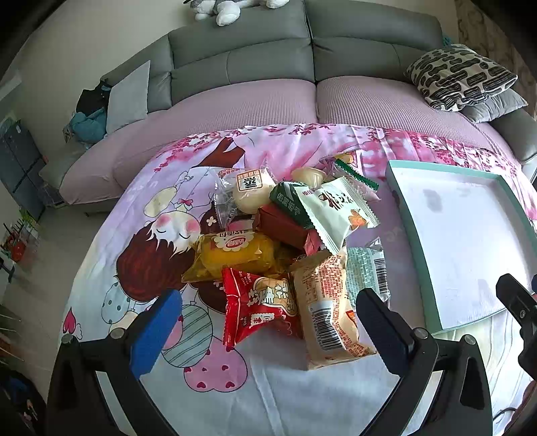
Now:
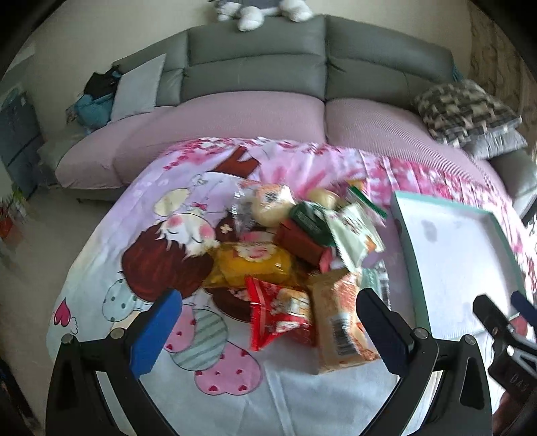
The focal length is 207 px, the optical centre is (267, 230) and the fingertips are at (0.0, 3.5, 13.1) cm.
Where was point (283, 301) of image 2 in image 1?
[259, 291]
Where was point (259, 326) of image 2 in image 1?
[235, 319]
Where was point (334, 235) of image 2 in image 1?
[310, 213]
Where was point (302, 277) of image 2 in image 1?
[285, 264]
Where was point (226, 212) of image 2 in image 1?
[211, 205]
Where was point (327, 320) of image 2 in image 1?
[308, 310]
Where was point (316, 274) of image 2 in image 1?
[302, 259]
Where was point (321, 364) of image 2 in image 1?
[308, 359]
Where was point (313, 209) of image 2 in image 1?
[292, 188]
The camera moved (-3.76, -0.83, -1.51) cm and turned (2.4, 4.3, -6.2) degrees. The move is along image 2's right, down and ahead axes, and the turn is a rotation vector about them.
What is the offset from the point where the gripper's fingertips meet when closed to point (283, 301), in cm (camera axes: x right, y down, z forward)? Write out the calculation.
In image 1: (259, 291)
Lens distortion: small
Without the rotation = (259, 291) rotated by (-2.4, -4.3, 6.2) degrees = (236, 299)
Shift in x = 236 − 283 = -47 px
Pixels from centre = 236 − 267 = -31 px
Depth = (focal length × move right − pixels from centre × move ahead) / shift = (207 × (-3.76) − (-31) × (-1.51)) / (-47) = (-778.32 − 46.81) / (-47) = -825.13 / (-47) = 17.6 cm
Right of the camera ≈ 1.4 cm
Down from the camera ≈ 6.3 cm
Offset = (right, down, depth) − fingertips = (1.4, 6.3, 17.6) − (0.0, 3.5, 13.1) = (1.4, 2.8, 4.5) cm
Between the fingers? no
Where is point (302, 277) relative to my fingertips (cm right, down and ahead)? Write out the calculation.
In image 1: (285, 264)
Lens distortion: small
Without the rotation = (285, 264) rotated by (-2.4, -4.3, 6.2) degrees = (265, 274)
Shift in x = 265 − 302 = -37 px
Pixels from centre = 265 − 267 = -2 px
Depth = (focal length × move right − pixels from centre × move ahead) / shift = (207 × (-3.76) − (-2) × (-1.51)) / (-37) = (-778.32 − 3.02) / (-37) = -781.34 / (-37) = 21.1 cm
Right of the camera = (x − centre x) × depth / focal length = (302 − 267) × 21.1 / 207 = 3.6 cm
Down from the camera = (y − centre y) × depth / focal length = (277 − 230) × 21.1 / 207 = 4.8 cm
Offset = (right, down, depth) − fingertips = (3.6, 4.8, 21.1) − (0.0, 3.5, 13.1) = (3.6, 1.3, 8.0) cm
Between the fingers? no
